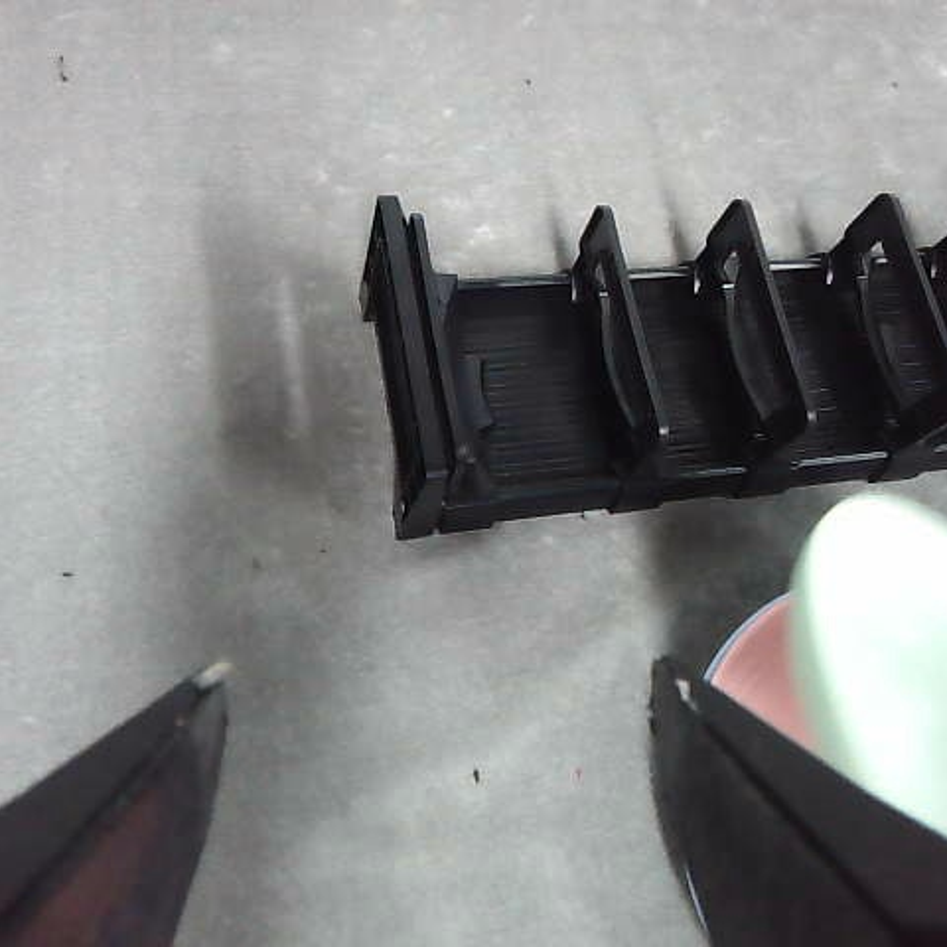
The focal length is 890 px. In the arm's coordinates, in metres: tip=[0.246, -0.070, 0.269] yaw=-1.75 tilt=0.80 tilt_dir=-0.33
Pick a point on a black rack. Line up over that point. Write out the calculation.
Black rack: pixel (734, 373)
Where the gripper would land: (346, 815)
Error right in the image: about 0.168 m
Error up in the image: about 0.188 m
Image right, in the arm's axes = (cos(yaw), sin(yaw)) = (cos(-1.75), sin(-1.75)) = (-0.178, -0.984)
Image up, in the arm's axes = (-sin(yaw), cos(yaw)) = (0.984, -0.178)
Move = error right * image right + error up * image up = 0.168 * (-0.178, -0.984) + 0.188 * (0.984, -0.178) = (0.155, -0.199) m
Goal = tip + move = (0.246, -0.070) + (0.155, -0.199) = (0.401, -0.269) m
Length of the move = sqrt(0.155^2 + (-0.199)^2) = 0.252 m
Lined up before the move (within 0.02 m)? 0.252 >= 0.02, so no
